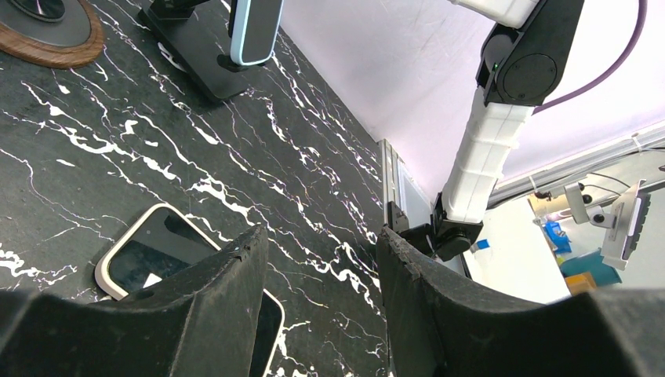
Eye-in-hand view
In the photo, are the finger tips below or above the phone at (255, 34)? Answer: below
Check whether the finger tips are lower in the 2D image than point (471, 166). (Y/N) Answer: Y
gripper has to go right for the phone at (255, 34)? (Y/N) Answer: N
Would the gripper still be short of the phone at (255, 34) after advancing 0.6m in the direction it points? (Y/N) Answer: N
